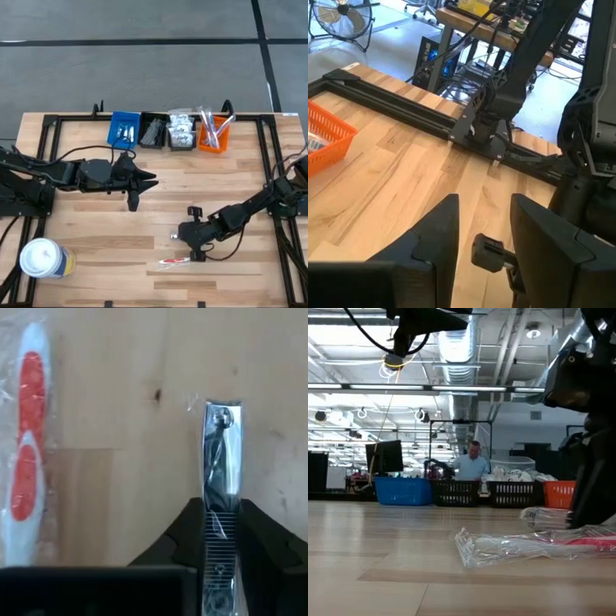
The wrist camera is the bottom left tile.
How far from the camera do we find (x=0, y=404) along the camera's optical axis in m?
0.132

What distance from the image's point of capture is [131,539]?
11.0 centimetres

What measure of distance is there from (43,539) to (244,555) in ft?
0.256

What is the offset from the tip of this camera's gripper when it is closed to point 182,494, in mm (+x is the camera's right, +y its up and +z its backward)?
(-15, 6, -4)

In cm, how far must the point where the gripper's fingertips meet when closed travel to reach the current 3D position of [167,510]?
2.1

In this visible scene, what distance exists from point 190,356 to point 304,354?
0.050 m

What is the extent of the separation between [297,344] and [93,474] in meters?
0.104

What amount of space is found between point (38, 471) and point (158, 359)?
69 mm

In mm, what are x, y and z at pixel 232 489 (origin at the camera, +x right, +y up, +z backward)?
(27, -9, -93)

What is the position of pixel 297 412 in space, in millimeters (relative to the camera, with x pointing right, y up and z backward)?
(60, 21, -108)

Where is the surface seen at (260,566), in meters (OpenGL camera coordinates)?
(0.028, -0.027, -0.069)

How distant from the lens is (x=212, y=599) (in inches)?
3.63

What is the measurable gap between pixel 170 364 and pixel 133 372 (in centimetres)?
1.7

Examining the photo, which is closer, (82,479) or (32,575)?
(32,575)

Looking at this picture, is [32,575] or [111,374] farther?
[111,374]

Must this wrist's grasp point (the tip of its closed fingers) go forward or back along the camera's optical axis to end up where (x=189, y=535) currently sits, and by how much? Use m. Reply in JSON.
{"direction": "back", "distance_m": 0.034}

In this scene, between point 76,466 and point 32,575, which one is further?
point 76,466

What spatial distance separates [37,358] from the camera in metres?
0.134

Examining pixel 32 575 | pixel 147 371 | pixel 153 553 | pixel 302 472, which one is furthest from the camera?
pixel 147 371

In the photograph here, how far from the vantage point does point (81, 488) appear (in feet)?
0.387

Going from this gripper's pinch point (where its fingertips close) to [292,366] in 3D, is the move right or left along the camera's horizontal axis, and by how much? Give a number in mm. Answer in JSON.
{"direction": "right", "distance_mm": 33}

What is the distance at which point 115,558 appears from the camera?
0.109m

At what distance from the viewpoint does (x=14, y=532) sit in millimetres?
113

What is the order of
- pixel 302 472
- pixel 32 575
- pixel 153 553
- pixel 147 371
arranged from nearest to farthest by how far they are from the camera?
pixel 32 575, pixel 153 553, pixel 302 472, pixel 147 371

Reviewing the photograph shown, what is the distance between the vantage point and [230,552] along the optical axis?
9.1 cm

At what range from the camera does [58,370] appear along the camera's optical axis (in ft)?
0.431

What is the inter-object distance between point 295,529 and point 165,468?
5.6 cm
